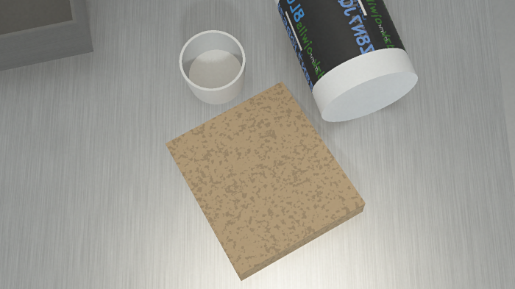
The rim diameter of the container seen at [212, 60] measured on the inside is 3.5 cm.
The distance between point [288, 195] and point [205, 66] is 9.6 cm.
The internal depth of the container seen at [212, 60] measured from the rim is 2.1 cm.
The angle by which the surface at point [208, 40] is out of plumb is 4°.
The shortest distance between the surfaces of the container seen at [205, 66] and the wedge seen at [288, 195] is 0.5 cm.
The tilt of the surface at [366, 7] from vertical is 64°.
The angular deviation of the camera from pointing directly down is 18°.
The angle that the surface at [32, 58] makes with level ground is 90°.
